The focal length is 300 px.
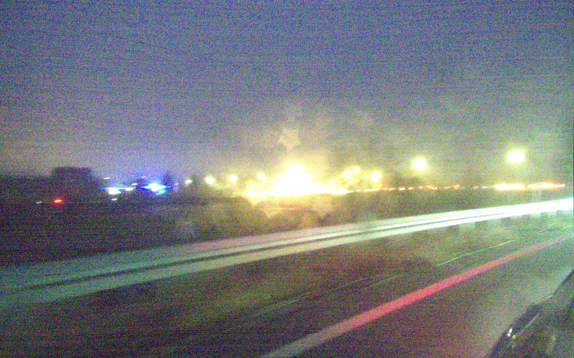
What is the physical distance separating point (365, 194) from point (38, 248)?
210ft

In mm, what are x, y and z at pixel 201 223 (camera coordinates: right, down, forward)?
(-13341, 7651, 48642)

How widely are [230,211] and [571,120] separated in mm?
58647

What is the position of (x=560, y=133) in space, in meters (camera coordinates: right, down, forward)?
(31.15, -4.52, 33.32)

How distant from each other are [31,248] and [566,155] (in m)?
56.9

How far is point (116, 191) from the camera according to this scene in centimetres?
7119

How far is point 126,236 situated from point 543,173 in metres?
51.7

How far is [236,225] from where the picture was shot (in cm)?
4623

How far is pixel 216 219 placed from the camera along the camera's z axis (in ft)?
184

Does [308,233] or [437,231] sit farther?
[308,233]

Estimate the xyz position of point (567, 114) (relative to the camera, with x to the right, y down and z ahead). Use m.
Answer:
(31.38, -6.52, 32.71)

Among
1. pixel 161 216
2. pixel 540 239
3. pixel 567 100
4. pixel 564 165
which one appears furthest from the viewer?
pixel 161 216

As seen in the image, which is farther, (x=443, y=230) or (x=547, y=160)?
(x=547, y=160)

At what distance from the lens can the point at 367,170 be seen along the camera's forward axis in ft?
259

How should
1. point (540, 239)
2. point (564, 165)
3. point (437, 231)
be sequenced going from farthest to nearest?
point (564, 165) → point (437, 231) → point (540, 239)

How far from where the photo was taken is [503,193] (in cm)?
7797

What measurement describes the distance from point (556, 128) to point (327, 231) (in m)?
31.8

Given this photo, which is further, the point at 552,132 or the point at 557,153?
the point at 552,132

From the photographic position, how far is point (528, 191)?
75074 mm

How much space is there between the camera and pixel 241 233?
38.0 meters

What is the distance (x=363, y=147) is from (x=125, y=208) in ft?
200

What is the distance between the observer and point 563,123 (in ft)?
116

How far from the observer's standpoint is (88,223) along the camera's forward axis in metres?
47.9
